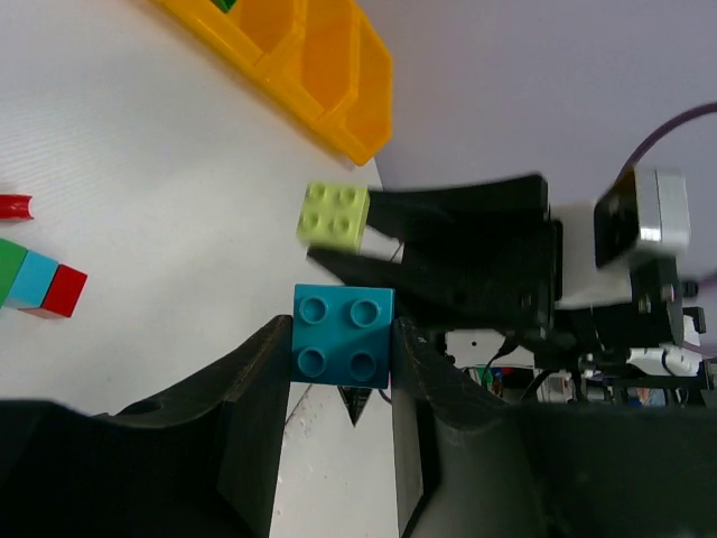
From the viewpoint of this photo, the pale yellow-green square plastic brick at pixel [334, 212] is 8 inches away.
